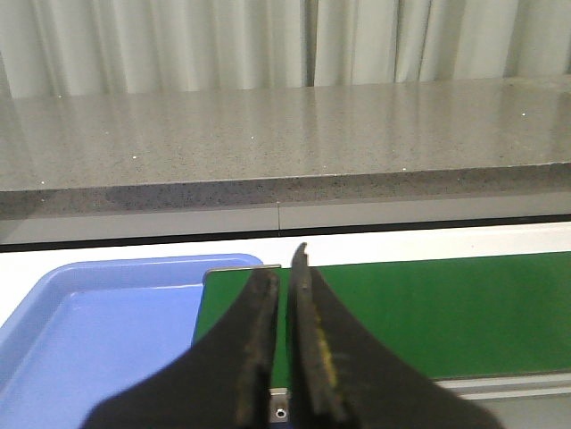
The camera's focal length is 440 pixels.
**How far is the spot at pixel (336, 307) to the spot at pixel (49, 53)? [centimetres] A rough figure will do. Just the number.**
120

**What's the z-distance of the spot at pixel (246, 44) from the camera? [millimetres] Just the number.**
1056

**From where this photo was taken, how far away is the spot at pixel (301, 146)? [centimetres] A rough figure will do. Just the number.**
72

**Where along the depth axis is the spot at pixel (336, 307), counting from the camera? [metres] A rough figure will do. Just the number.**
0.09

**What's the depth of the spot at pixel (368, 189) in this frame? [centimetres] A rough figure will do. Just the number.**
61

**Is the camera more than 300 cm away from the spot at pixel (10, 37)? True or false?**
False

